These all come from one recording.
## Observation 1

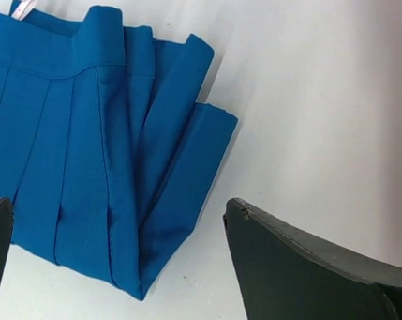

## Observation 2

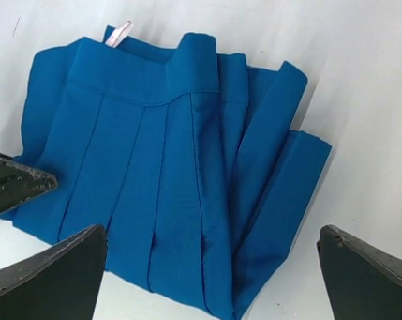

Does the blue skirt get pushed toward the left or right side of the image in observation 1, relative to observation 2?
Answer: left
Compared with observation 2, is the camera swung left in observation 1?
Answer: no
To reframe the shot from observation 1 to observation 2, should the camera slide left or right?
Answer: left
